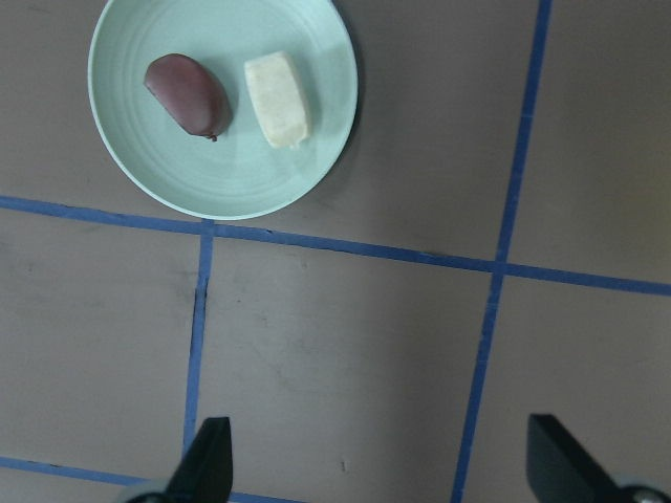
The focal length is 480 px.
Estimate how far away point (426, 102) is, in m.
0.38
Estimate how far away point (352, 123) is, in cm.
38.3
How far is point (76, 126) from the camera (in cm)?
39.0
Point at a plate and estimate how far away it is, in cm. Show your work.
Pixel: (234, 177)
Endpoints: (92, 110), (354, 110)
Apparent size = 354 - 92 = 262 px
Physical size ≈ 19.6 cm
Distance from the camera = focal length × physical size / apparent size = 480 × 19.6 / 262 = 35.9 cm
